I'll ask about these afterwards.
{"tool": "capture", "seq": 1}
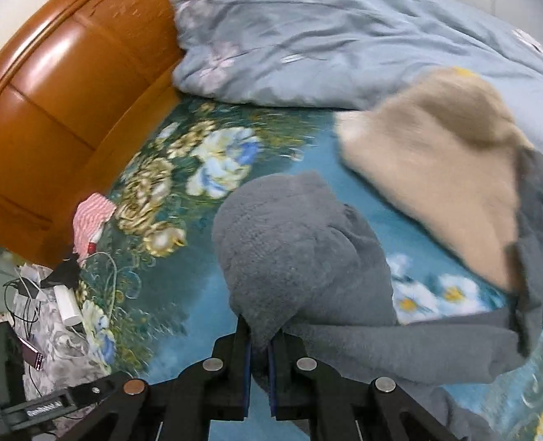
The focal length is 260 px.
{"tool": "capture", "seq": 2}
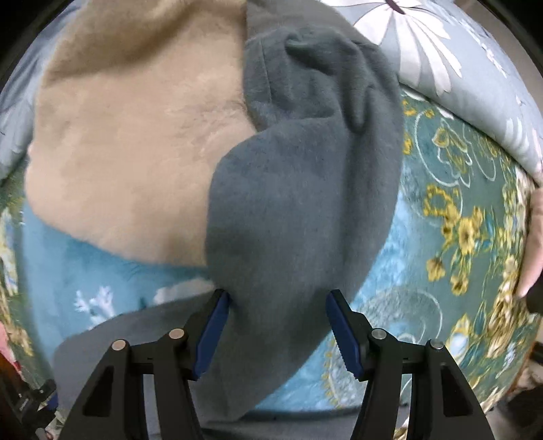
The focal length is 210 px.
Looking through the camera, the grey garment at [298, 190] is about 12.9 centimeters away.
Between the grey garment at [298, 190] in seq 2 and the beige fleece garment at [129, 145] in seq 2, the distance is 13.2 centimeters.
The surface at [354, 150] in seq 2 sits 13.5 centimeters from the camera.
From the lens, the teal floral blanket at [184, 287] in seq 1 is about 47.2 centimeters away.
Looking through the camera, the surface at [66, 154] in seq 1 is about 52.7 centimeters away.
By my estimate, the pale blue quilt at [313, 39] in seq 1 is 50.4 centimeters from the camera.
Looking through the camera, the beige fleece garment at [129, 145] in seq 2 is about 11.9 centimeters away.
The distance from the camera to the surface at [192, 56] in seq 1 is 66.0 centimeters.
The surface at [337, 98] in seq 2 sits 13.1 centimeters from the camera.
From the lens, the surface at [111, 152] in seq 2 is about 11.7 centimeters away.
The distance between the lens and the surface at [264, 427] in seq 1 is 30.5 centimeters.
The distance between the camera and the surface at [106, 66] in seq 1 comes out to 50.7 centimeters.
